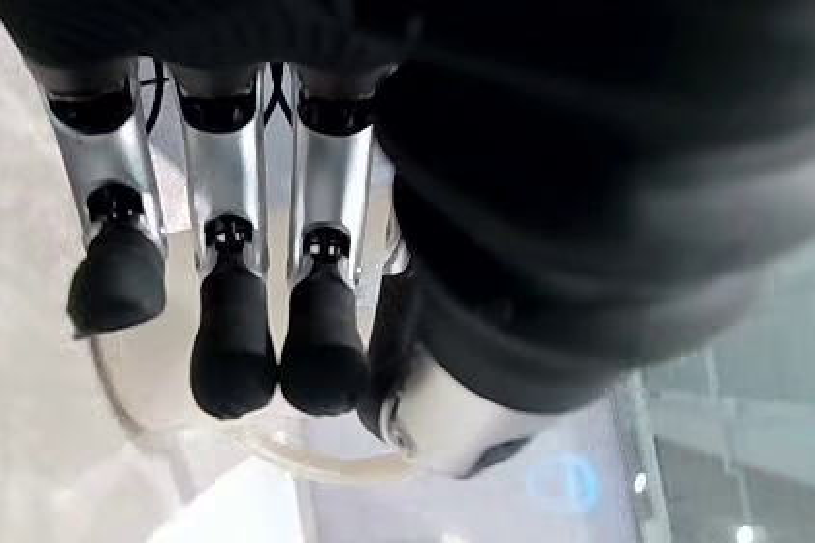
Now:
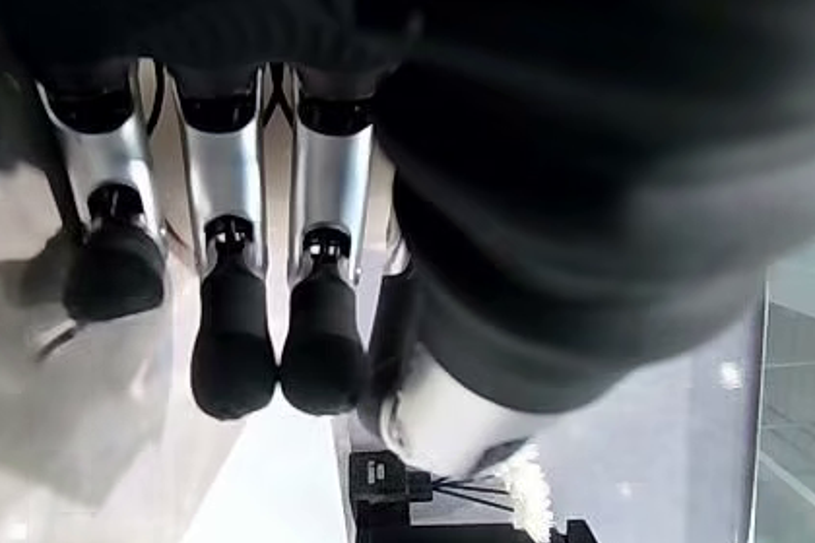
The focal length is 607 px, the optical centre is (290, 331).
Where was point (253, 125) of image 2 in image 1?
on the gripper
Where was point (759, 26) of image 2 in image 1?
on the gripper
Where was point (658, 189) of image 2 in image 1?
on the gripper
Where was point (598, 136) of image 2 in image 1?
on the gripper
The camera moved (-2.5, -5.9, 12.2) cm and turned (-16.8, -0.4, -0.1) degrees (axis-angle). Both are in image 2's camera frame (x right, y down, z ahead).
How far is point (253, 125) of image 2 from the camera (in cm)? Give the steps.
In image 1: it moves with the camera, so can't triangulate
Depth by eye ≈ 12.0 cm
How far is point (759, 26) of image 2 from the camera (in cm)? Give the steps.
In image 1: it moves with the camera, so can't triangulate
Depth by eye ≈ 4.7 cm
